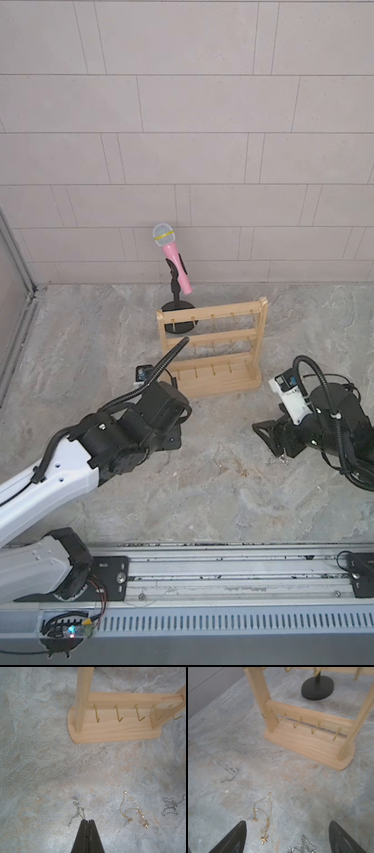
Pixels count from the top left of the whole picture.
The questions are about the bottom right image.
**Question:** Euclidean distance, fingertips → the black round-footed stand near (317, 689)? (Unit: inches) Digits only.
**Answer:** 16.9

